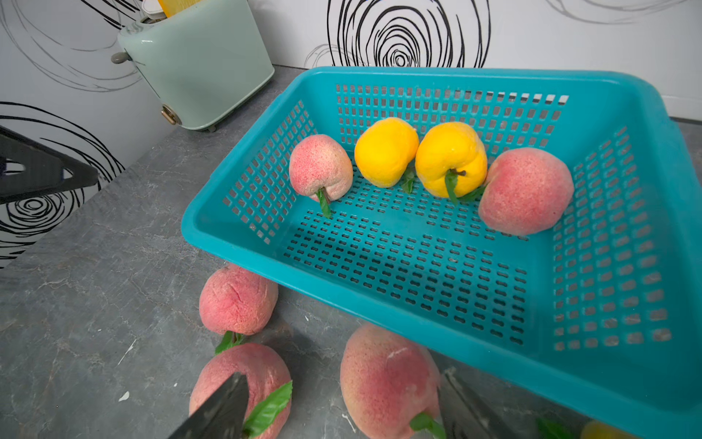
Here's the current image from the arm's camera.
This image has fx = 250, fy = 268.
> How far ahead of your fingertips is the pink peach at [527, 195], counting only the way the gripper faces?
About 13.7 centimetres.
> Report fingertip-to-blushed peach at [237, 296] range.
About 15.4 centimetres.
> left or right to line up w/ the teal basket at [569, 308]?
Right.
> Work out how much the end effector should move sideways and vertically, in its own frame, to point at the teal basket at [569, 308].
Right: 17.5 centimetres, down: 5.6 centimetres.
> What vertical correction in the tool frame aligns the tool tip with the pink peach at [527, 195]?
Up: 1.0 centimetres.
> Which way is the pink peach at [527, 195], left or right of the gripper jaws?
Right.
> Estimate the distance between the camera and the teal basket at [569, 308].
About 19.2 centimetres.
